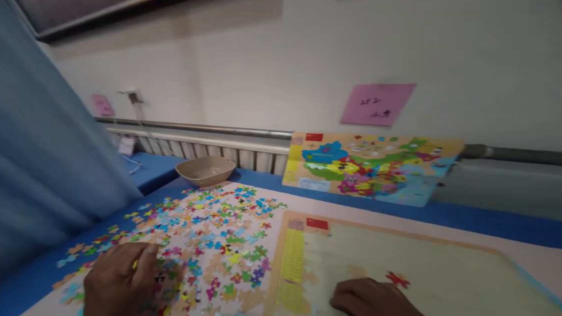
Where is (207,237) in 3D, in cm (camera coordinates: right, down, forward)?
(-17.8, 26.2, 34.0)

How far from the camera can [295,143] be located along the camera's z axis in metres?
0.587

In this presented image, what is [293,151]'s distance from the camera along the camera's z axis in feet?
1.967

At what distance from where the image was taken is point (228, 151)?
70.9 cm

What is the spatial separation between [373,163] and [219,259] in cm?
55.3

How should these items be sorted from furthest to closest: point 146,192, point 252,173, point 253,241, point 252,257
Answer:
point 252,173 → point 146,192 → point 253,241 → point 252,257

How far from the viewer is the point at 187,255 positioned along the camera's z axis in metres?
0.289

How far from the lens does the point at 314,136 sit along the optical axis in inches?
22.87

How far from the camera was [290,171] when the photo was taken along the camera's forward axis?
62.6cm

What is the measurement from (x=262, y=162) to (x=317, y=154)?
0.765 feet

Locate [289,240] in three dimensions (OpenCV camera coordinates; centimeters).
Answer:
(1.9, 26.2, 37.2)

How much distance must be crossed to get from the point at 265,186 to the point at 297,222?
0.711 ft

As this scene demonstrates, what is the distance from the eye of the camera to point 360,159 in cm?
57.2

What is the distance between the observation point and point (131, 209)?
1.262 ft

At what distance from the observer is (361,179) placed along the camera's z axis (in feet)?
1.907

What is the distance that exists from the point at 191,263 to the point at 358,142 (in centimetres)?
61.7

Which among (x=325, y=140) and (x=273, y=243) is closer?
(x=273, y=243)

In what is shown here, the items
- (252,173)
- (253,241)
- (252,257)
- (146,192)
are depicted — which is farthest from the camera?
(252,173)

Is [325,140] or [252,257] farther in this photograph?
[325,140]

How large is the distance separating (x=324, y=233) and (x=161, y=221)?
0.435m

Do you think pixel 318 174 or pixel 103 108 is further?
pixel 103 108

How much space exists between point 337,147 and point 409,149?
178 millimetres

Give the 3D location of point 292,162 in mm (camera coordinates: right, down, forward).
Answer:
(37, 26, 619)
